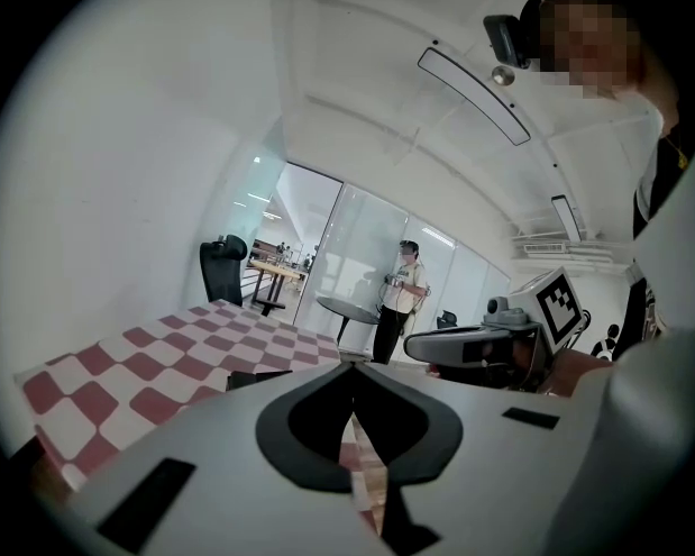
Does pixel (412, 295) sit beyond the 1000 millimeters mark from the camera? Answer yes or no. yes
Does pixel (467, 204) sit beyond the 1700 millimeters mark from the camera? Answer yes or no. yes
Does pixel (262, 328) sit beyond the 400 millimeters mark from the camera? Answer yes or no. yes
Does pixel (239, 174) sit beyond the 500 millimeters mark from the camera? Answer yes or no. yes
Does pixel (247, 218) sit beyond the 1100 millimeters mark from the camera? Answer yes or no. yes
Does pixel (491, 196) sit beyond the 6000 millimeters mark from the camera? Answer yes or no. no
